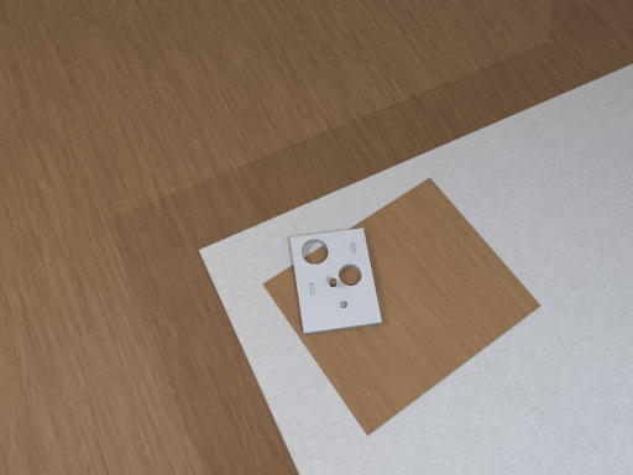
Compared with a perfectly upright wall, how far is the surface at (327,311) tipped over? 90 degrees.
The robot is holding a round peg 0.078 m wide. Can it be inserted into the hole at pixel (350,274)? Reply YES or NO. NO.
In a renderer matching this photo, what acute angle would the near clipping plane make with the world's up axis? 67 degrees.
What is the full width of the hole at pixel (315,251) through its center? 0.050 m.
